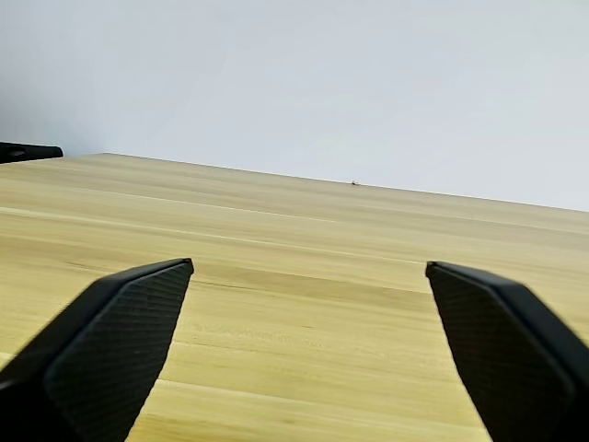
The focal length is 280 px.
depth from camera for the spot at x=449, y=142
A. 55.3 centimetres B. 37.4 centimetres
A
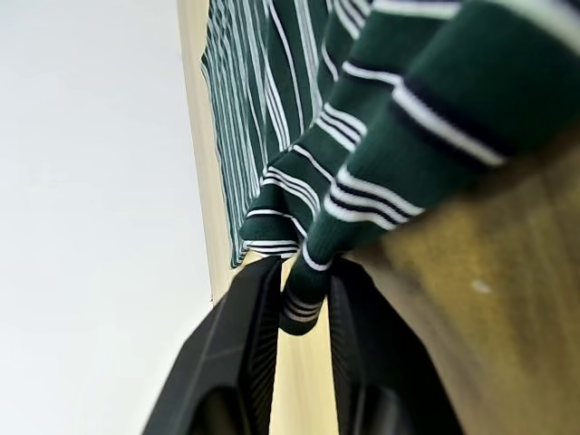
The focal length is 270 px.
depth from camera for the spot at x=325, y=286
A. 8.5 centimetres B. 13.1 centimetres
A
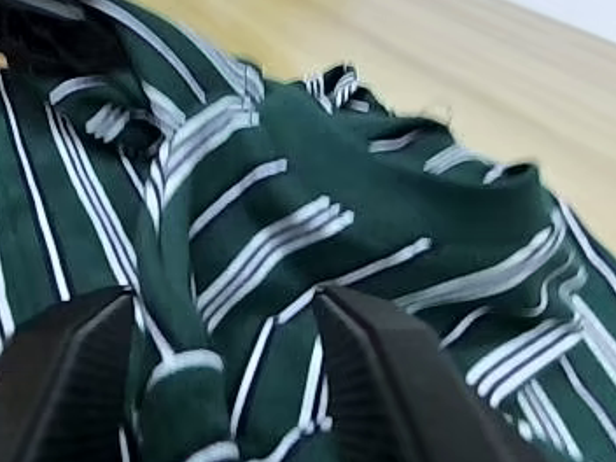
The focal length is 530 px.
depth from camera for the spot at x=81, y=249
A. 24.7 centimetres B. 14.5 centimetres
B
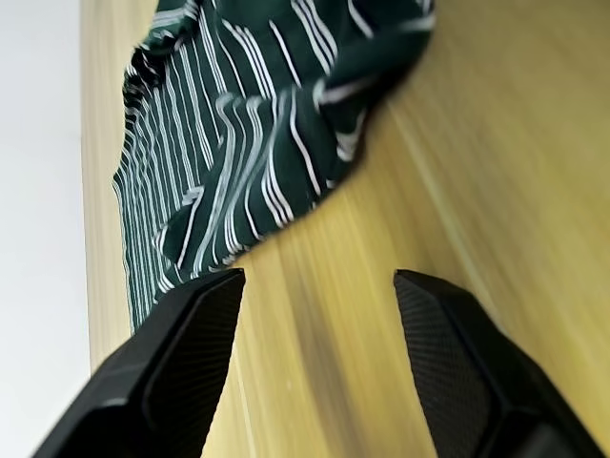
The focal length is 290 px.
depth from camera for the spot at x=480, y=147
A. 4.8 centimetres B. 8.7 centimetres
B
